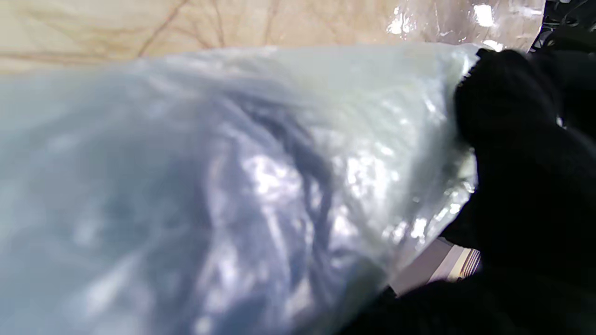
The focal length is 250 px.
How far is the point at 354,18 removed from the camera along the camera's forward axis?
0.446 ft

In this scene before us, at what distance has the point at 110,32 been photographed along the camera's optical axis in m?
0.069

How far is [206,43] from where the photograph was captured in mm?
84

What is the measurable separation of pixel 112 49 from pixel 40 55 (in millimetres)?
16

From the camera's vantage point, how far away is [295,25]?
0.365 feet

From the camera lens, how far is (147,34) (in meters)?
0.076

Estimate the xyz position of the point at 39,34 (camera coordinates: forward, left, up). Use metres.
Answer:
(0.060, 0.063, 0.032)

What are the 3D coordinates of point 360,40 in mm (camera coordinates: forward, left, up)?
(147, -36, 73)

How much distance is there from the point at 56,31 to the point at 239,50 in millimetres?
48

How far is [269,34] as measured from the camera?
101 millimetres

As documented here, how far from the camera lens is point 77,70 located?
61mm

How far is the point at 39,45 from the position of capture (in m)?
0.061

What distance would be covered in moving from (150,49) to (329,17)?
3.33 inches

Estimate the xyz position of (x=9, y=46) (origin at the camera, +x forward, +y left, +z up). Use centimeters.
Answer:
(5.8, 6.8, 2.8)

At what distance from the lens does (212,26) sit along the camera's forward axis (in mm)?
87
